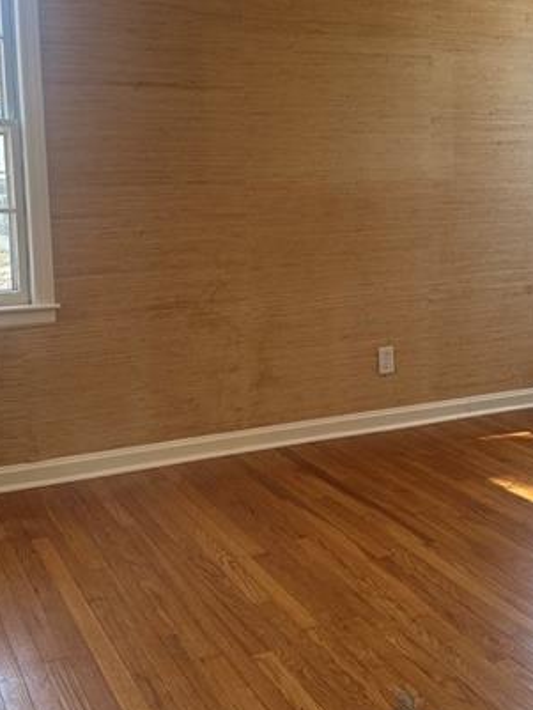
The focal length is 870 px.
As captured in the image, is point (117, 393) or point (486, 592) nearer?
point (486, 592)

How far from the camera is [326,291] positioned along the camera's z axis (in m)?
4.11

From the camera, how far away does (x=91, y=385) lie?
376 centimetres

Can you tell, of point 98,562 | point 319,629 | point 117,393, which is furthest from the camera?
point 117,393

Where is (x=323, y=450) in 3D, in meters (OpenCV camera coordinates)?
(0.27, 0.44, 4.08)

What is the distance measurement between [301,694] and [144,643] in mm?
508

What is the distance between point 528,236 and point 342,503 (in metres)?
1.95

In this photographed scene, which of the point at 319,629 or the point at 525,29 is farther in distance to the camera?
the point at 525,29

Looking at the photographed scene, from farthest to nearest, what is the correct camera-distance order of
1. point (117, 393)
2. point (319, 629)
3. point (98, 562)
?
point (117, 393)
point (98, 562)
point (319, 629)

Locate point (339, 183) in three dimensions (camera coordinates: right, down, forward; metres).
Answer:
(0.34, -0.81, 4.03)

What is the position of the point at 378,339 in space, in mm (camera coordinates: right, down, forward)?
(555, -83, 4269)

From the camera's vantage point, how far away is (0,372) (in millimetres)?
3617

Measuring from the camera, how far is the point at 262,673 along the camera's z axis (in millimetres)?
2366

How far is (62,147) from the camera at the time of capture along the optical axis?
3531mm

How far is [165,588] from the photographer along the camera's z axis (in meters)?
2.84

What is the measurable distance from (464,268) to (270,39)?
153 cm

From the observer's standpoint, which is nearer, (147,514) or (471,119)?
(147,514)

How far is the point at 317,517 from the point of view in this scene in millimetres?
3338

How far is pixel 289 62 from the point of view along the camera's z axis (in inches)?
151

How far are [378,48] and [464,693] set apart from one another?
289cm

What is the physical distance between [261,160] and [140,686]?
7.60 ft

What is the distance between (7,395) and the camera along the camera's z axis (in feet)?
12.0

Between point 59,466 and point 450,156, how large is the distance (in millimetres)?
2353
